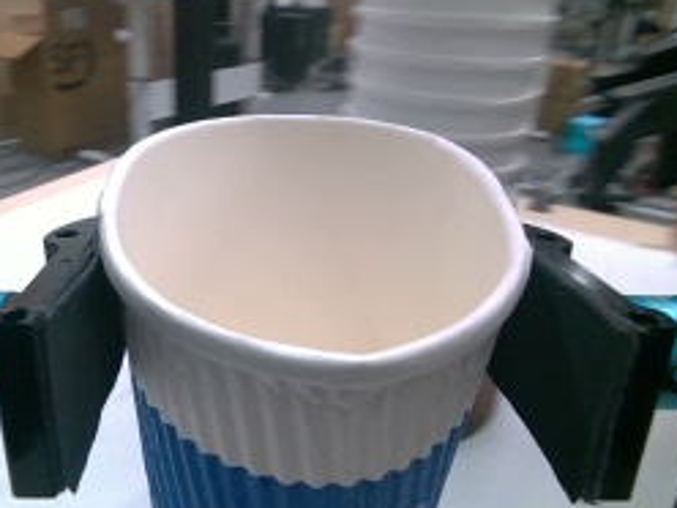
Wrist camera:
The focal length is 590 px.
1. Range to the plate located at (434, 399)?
This image doesn't seem to have a plate in it.
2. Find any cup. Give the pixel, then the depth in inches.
(293, 457), 3.0 in
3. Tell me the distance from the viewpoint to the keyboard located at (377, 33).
No keyboard in view, so I can't say.
